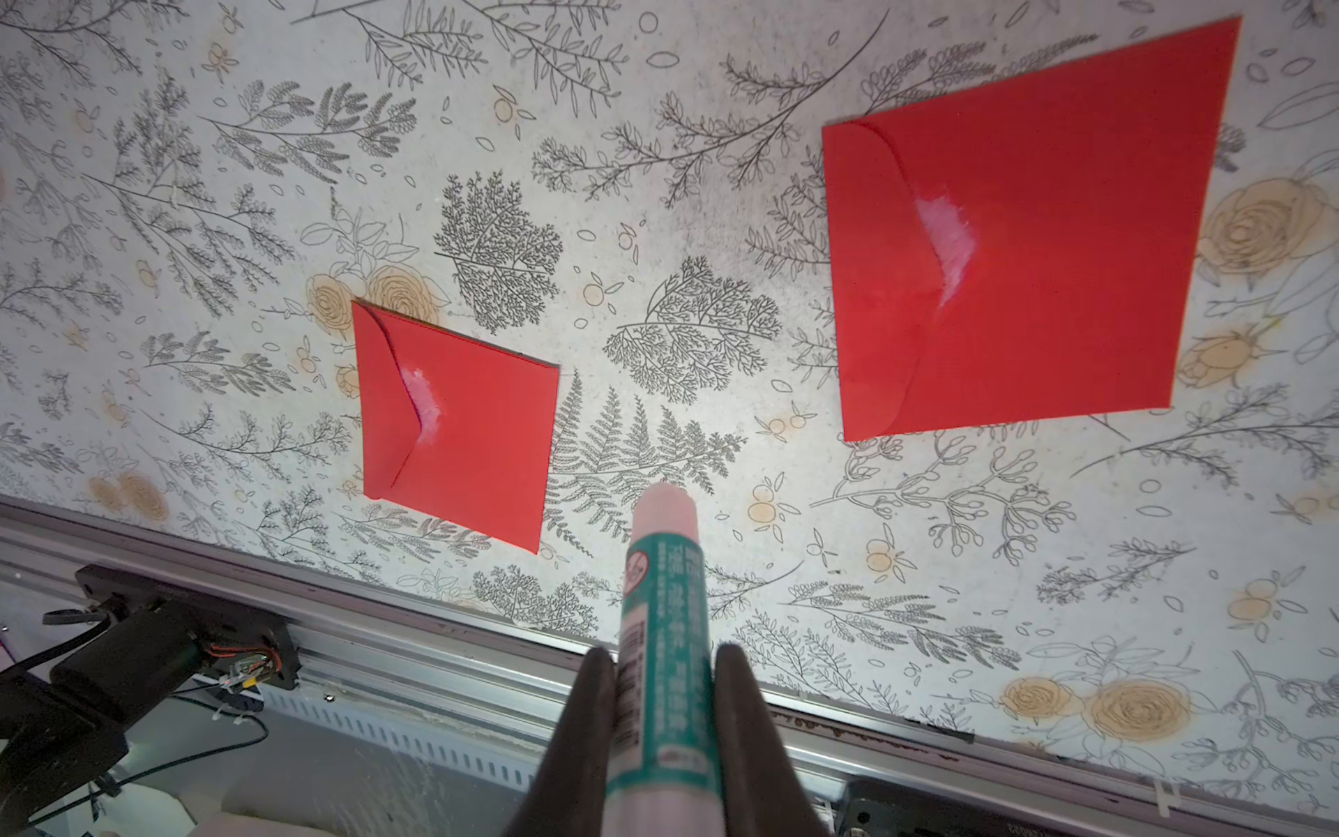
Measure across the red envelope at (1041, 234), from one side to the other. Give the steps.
True span ≈ 10.5 cm
Opposite edges: (1024, 75), (1062, 416)
Span in pixels = √((1062 - 1024)² + (416 - 75)²) = 343 px
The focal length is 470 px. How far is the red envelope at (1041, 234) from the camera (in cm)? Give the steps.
Distance from the camera = focal length · true span / span in pixels = 470 · 10.5 / 343 = 14.4 cm
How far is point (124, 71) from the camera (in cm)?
18.1
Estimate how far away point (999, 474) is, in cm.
18.3
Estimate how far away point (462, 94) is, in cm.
16.8
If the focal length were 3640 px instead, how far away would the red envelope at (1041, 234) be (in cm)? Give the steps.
Distance from the camera = focal length · true span / span in pixels = 3640 · 10.5 / 343 = 111.4 cm
